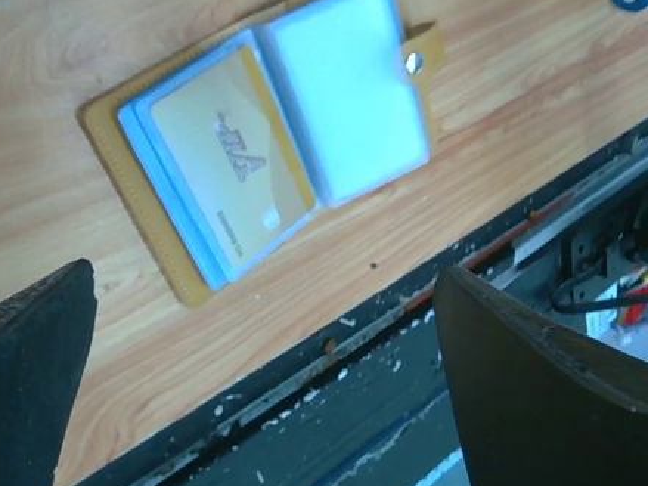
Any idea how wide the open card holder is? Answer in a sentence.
In reality, the open card holder is 3.8 in wide.
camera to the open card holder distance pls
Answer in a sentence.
As far as I can tell, the open card holder is 11.2 in from the camera.
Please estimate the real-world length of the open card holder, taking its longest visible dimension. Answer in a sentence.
At full length, the open card holder measures close to 6.4 in.
